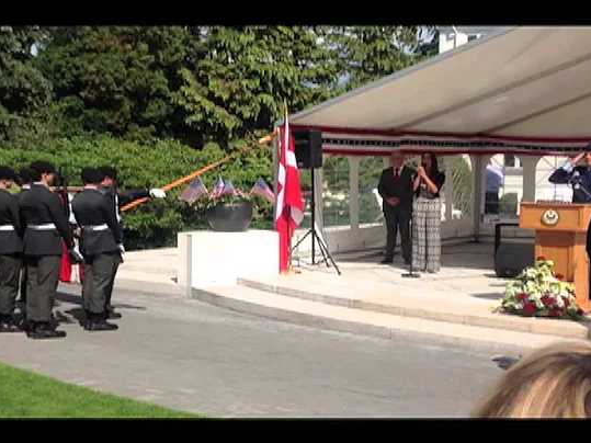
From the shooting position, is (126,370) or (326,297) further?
(326,297)

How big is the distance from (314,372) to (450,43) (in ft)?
88.6

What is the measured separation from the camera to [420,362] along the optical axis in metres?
6.85

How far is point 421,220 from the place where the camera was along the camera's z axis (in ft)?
36.3

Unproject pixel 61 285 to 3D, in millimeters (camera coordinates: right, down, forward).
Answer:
(-2995, 823, 10570)

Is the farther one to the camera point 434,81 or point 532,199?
point 532,199

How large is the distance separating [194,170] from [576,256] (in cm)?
970

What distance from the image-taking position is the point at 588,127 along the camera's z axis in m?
15.1

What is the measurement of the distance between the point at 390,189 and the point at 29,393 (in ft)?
26.2

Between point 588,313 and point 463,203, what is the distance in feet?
29.6

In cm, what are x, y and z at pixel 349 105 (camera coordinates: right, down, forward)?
(72, -154, 1093)

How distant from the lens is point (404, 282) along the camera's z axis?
34.1 feet

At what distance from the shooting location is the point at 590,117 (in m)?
14.7

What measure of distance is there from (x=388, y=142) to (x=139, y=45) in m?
5.64

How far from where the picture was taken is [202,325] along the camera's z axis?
28.2 feet

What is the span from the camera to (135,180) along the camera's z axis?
47.2 ft

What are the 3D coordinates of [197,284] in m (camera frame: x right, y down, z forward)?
(-1.24, 0.80, 10.46)

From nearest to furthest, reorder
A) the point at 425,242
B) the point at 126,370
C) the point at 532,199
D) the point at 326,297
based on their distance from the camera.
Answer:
the point at 126,370, the point at 326,297, the point at 425,242, the point at 532,199

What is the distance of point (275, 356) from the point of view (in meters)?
7.05

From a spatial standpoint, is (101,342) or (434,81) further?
(434,81)

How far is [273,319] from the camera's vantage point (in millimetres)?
8886

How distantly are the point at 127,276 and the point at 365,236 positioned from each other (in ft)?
13.5

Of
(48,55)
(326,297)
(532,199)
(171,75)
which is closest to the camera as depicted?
(326,297)
